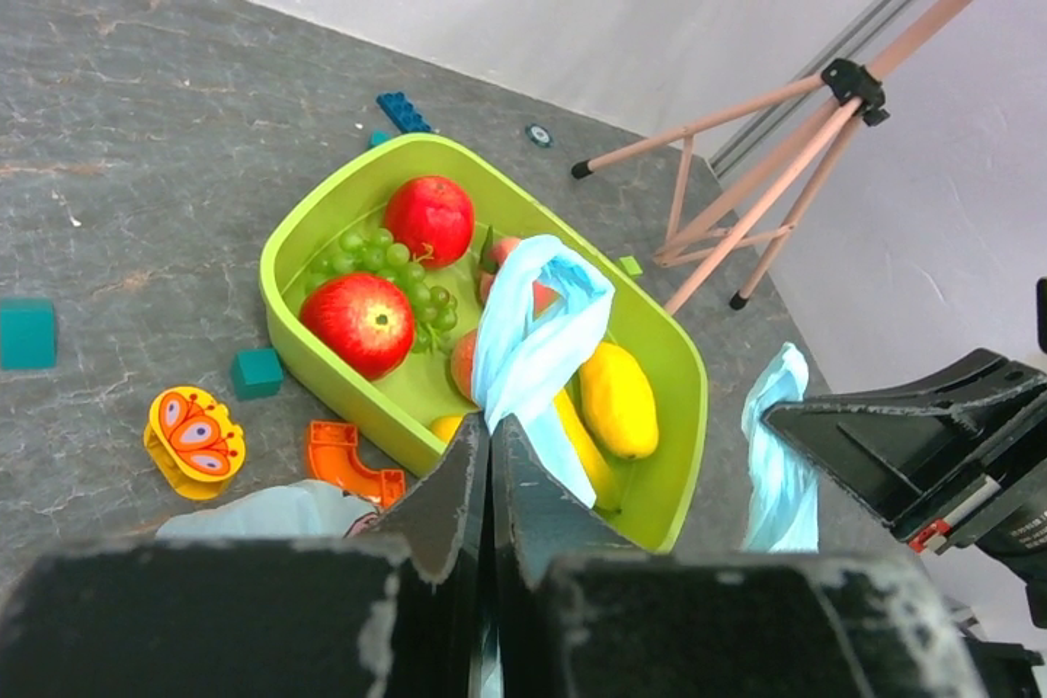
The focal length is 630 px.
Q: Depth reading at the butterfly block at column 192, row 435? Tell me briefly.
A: Estimated at 36.0 cm.
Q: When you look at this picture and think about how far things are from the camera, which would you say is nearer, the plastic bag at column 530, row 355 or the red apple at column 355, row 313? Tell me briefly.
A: The plastic bag, it seems.
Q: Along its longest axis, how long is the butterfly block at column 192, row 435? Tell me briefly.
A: It's 6.6 cm long.
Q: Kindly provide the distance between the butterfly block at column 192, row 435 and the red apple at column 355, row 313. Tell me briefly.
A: Roughly 12.1 cm.
